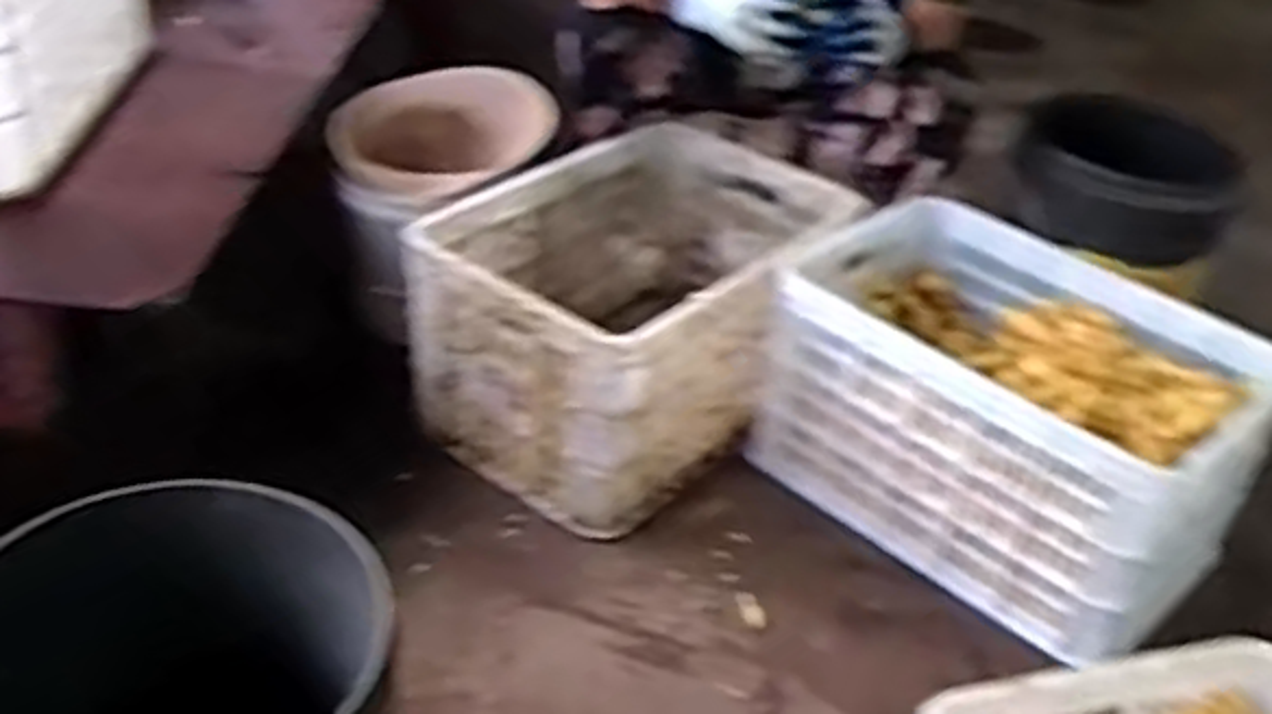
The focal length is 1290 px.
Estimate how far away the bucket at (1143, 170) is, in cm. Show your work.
Opposite edges: (1016, 179), (1244, 179)
Physical size ≈ 30.7 cm
Size in the image = 1244 - 1016 = 228 px
Distance from the camera = focal length * physical size / size in the image = 1290 * 30.7 / 228 = 173.7 cm
